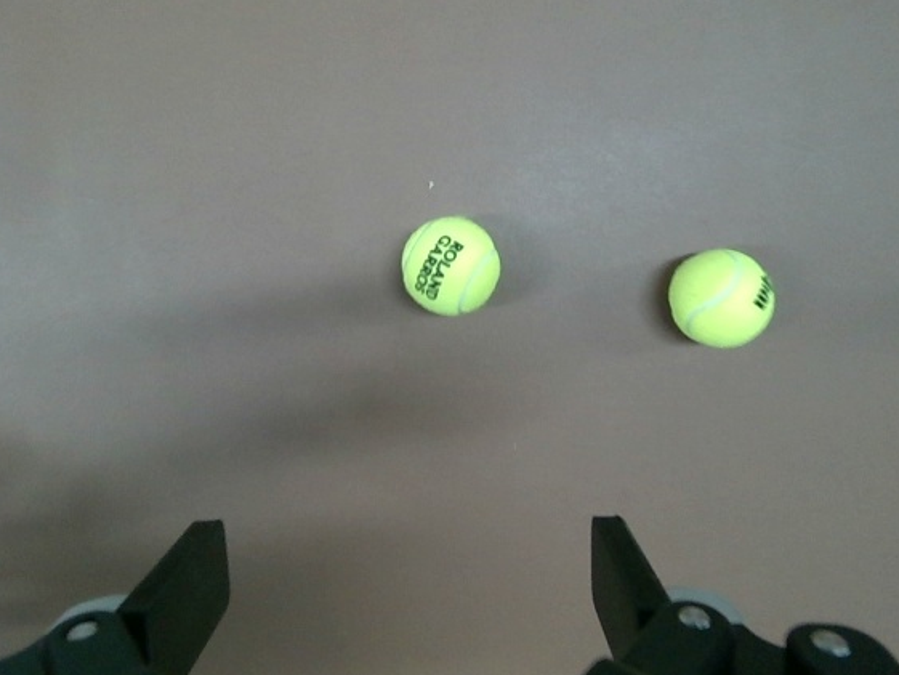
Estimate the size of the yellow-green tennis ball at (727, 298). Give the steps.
True size ≈ 6.6 cm
Opposite edges: (669, 298), (774, 298)
Size in the image = 774 − 669 = 105 px
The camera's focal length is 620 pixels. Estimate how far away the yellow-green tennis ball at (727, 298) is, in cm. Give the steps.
Depth = focal length × true size ÷ size in the image = 620 × 6.6 ÷ 105 = 39.0 cm
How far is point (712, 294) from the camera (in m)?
0.407
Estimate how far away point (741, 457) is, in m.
0.474
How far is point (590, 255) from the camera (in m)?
0.463
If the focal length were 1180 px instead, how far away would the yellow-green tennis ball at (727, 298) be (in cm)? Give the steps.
Depth = focal length × true size ÷ size in the image = 1180 × 6.6 ÷ 105 = 74.2 cm
